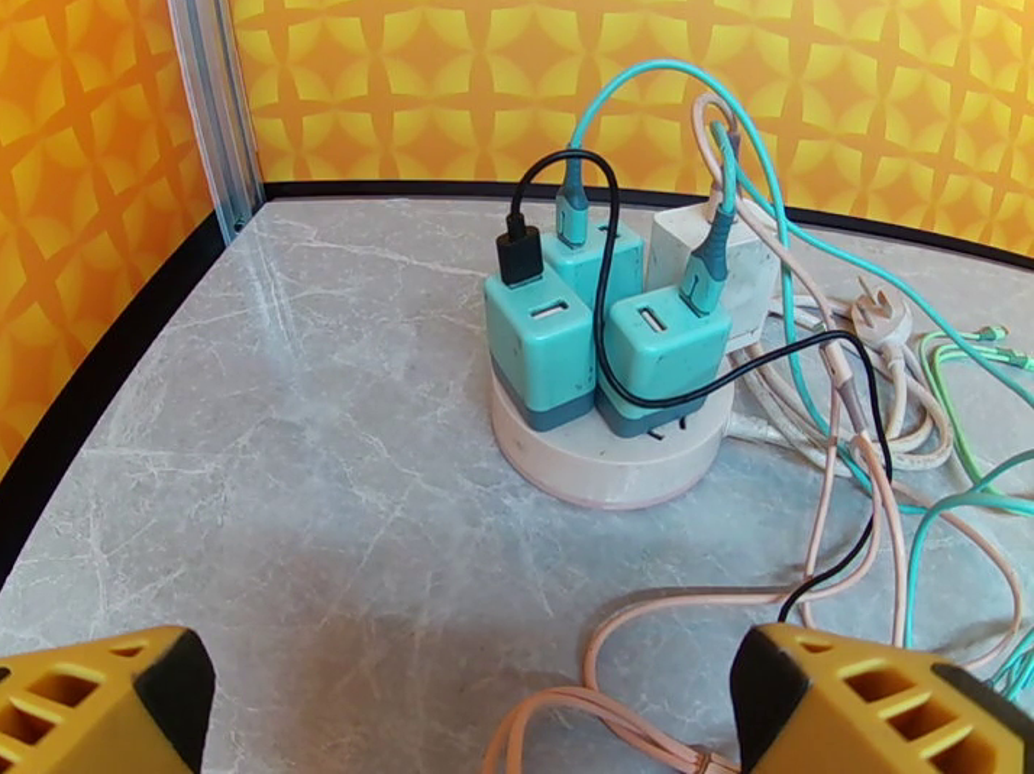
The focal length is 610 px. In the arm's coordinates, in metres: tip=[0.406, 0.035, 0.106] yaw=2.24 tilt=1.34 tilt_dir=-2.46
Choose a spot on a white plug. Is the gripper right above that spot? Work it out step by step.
White plug: at (678, 229)
Going straight down, the gripper lands at: (485, 760)
Error right in the picture ≈ 0.077 m
Error up in the picture ≈ 0.149 m
Picture right, in the arm's axes = (cos(yaw), sin(yaw)) = (cos(2.24), sin(2.24)) = (-0.620, 0.784)
Picture up, in the arm's axes = (-sin(yaw), cos(yaw)) = (-0.784, -0.620)
Move = error right * picture right + error up * picture up = 0.077 * (-0.620, 0.784) + 0.149 * (-0.784, -0.620) = (-0.165, -0.032) m
New position = tip + move = (0.406, 0.035) + (-0.165, -0.032) = (0.241, 0.003) m
Distance to move = sqrt((-0.165)^2 + (-0.032)^2) = 0.168 m
Lined up (within 0.02 m)? 0.168 >= 0.02, so no
